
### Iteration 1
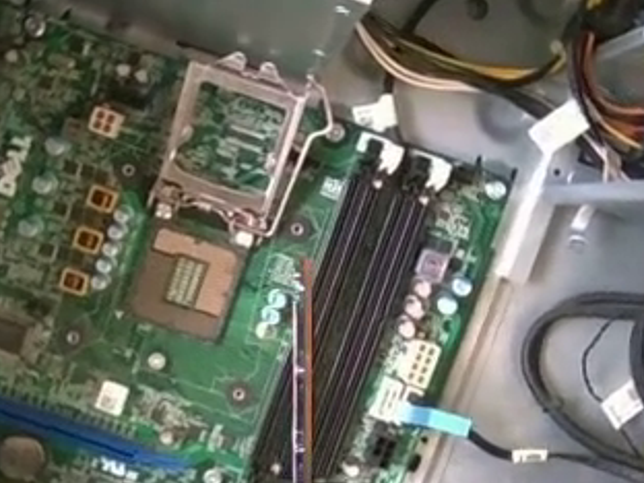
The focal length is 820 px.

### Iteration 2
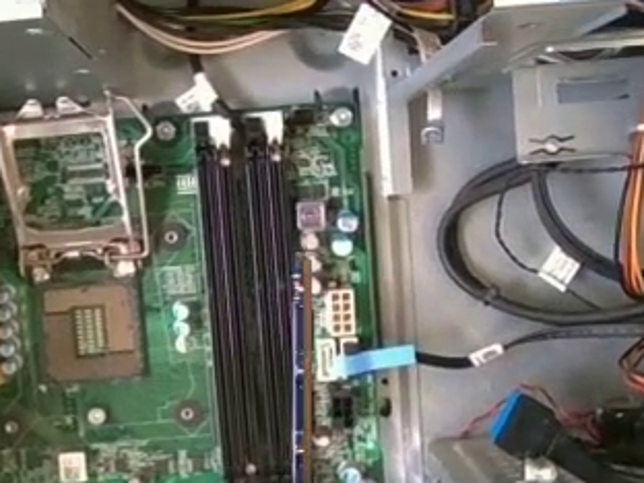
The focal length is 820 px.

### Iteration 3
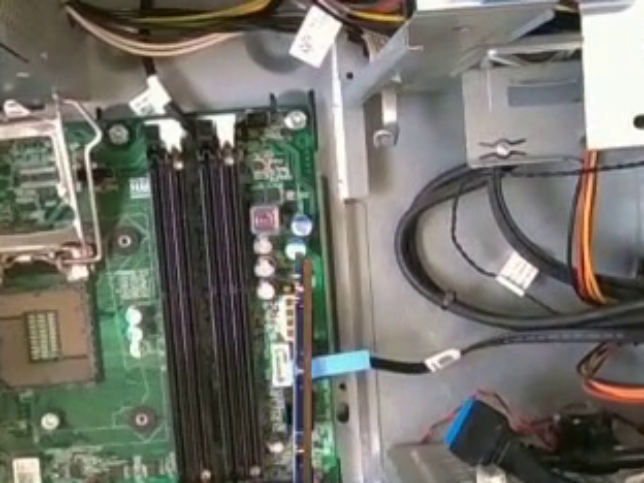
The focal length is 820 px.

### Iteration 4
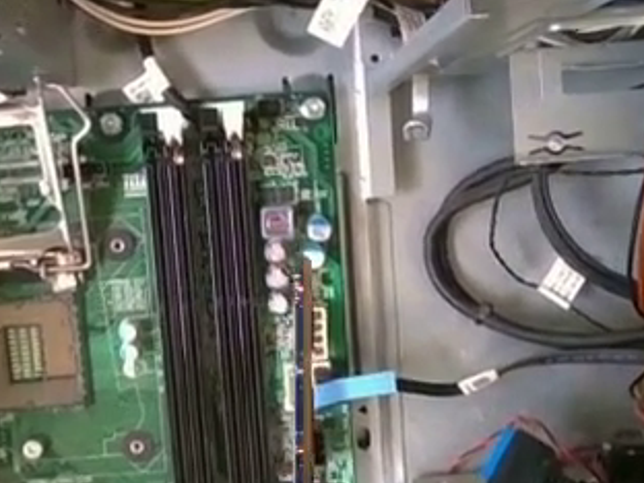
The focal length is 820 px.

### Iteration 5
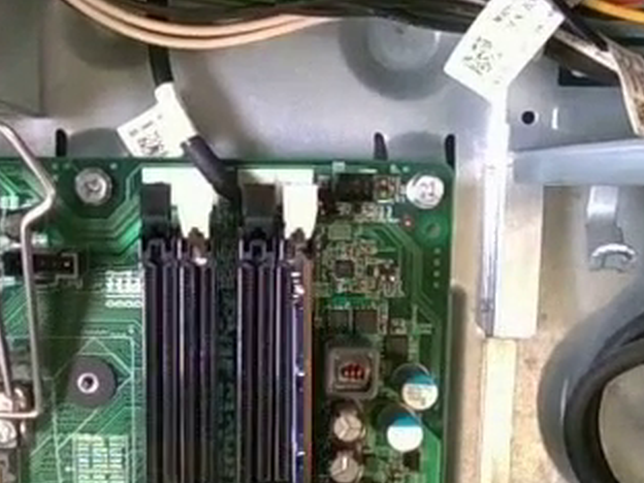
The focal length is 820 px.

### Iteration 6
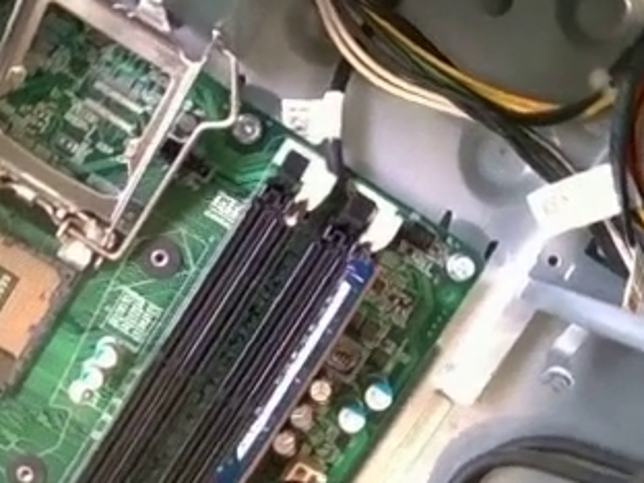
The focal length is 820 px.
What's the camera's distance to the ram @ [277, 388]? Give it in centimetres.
~21.6 cm.
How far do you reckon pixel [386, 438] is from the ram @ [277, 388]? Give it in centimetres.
~5.3 cm.
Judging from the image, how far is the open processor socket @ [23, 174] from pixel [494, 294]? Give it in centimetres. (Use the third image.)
~20.5 cm.
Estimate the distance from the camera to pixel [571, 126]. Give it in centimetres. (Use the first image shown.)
~32.9 cm.
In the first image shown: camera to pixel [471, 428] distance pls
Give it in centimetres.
~37.4 cm.
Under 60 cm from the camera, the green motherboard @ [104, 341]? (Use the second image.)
Yes.
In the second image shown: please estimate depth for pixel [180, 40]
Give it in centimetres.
~32.7 cm.
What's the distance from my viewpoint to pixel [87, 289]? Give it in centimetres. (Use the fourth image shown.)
~29.1 cm.
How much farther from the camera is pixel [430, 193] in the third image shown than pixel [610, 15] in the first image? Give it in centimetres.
5.5 cm.
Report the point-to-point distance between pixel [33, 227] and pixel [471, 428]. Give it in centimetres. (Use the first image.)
~21.2 cm.
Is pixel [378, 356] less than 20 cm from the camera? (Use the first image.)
No.
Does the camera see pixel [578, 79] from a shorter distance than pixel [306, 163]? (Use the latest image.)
No.
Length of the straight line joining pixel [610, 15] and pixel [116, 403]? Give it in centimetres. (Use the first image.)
~24.3 cm.
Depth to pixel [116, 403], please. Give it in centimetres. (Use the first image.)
~34.3 cm.
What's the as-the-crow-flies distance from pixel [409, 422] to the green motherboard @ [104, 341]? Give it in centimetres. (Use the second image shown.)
~13.9 cm.
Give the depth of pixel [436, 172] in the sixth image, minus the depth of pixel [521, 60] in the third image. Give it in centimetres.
-5.5 cm.
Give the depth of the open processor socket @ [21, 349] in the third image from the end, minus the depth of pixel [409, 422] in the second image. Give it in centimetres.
-7.5 cm.
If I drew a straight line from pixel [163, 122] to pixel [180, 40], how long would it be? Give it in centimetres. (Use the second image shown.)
~3.3 cm.
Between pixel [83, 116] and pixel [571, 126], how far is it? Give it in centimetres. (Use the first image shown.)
~19.6 cm.
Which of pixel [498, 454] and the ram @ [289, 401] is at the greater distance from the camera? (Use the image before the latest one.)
Pixel [498, 454].
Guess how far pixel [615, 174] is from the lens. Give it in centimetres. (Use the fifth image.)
~13.5 cm.
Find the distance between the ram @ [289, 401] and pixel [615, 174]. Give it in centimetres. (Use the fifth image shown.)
~7.3 cm.
